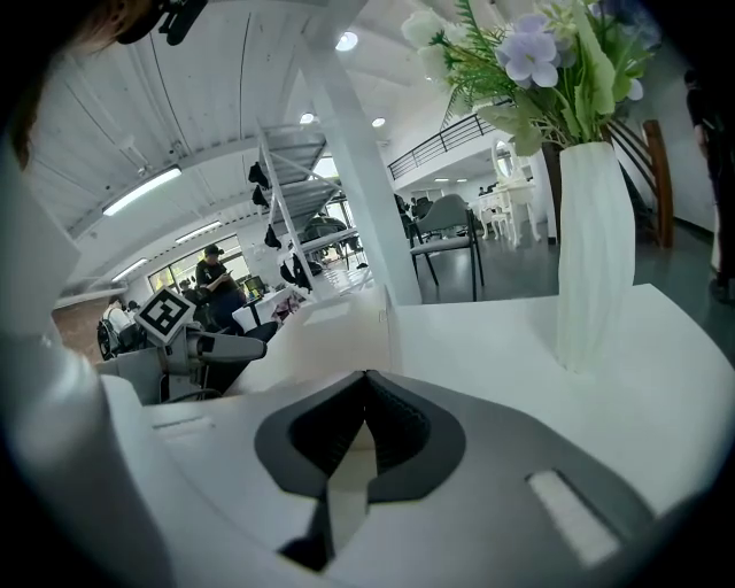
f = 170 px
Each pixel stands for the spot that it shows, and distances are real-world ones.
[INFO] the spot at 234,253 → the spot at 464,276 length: 531.9 centimetres
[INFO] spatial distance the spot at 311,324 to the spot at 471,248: 107.6 centimetres
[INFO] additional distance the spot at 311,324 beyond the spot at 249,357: 13.3 centimetres
